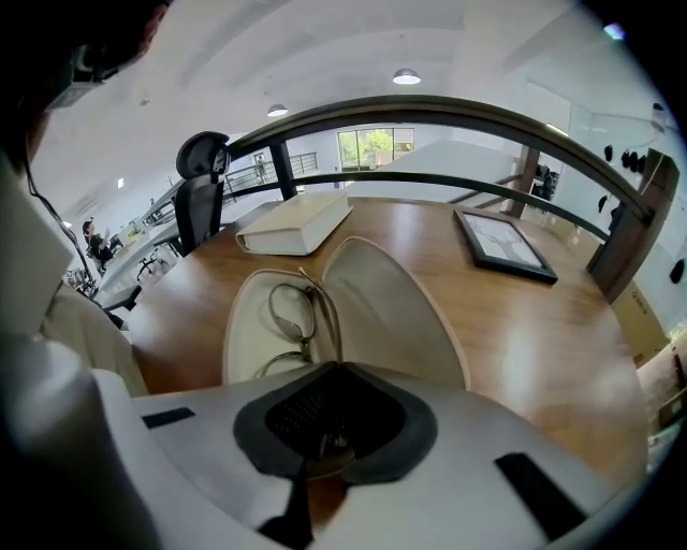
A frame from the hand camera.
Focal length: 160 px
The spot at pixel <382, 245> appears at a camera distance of 242 millimeters.
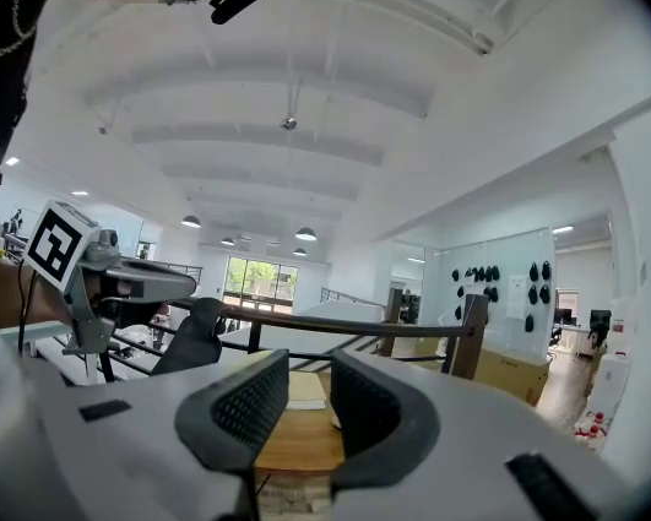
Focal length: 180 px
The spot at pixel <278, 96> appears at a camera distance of 2030 millimeters.
